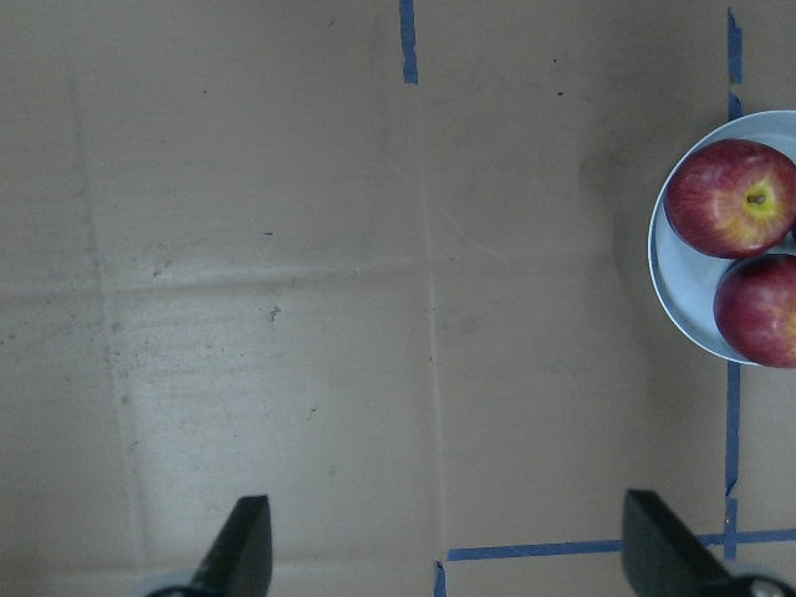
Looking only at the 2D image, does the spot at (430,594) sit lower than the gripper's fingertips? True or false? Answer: true
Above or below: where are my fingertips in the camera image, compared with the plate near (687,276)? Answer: below
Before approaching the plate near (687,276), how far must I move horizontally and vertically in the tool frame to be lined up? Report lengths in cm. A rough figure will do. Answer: right 20 cm and up 5 cm
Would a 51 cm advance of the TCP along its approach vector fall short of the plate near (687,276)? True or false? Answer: false
